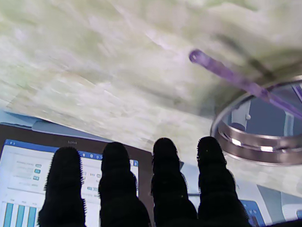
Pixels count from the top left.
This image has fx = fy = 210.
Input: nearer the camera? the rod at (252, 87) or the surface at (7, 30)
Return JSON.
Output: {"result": "rod at (252, 87)"}
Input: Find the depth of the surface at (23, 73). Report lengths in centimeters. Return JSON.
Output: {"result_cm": 27}
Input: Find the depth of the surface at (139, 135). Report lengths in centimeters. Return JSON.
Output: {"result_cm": 37}
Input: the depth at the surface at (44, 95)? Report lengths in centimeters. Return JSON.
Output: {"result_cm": 32}
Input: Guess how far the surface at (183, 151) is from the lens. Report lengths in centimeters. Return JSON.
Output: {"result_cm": 38}
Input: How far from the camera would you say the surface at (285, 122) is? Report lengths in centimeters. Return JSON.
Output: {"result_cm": 20}
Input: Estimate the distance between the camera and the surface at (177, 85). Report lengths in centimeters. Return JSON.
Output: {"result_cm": 20}
